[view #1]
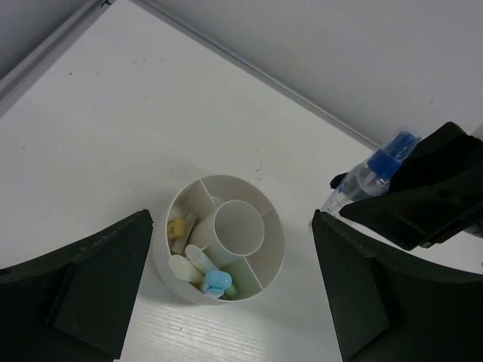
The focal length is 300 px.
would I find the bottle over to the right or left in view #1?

right

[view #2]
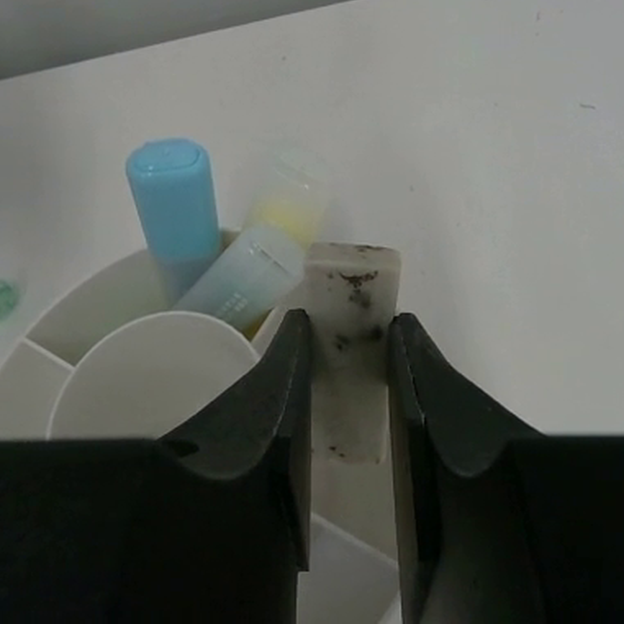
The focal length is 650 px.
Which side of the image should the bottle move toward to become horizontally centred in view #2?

right

